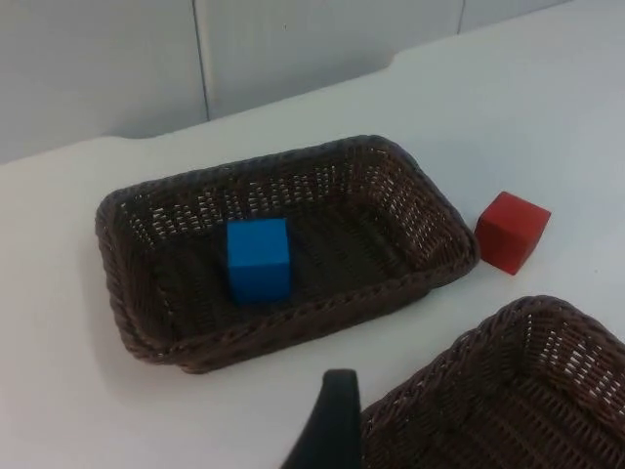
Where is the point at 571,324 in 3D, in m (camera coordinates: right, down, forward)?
(0.192, 0.060, 0.454)

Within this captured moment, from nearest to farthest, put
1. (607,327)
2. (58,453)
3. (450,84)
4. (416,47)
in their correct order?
(58,453), (607,327), (450,84), (416,47)

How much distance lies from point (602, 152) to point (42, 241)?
2.025 feet

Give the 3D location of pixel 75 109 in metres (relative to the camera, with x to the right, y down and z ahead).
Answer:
(-0.262, -0.148, 0.658)

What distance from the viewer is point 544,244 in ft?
1.96

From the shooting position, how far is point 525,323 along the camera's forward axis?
18.11 inches

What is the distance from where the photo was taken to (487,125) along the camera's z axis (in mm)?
735

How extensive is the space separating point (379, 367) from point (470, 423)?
8.3 centimetres

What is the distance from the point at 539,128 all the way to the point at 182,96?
434mm

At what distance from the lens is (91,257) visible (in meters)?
0.57

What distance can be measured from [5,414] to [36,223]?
0.21m

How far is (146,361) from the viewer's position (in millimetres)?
414

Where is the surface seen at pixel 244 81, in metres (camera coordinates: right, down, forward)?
(-0.090, -0.206, 0.754)

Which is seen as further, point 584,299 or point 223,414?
point 584,299

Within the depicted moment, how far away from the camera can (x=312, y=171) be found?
582 mm

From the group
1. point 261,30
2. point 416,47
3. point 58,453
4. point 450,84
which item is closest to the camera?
point 58,453

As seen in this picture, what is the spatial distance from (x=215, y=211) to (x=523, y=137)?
1.283ft

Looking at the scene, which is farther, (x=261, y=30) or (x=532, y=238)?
(x=261, y=30)

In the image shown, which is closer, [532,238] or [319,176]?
[532,238]

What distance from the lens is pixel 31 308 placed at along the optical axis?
523 mm

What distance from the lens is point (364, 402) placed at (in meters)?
0.47

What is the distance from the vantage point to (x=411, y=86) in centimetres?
79.3

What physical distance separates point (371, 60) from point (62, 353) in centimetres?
57.0
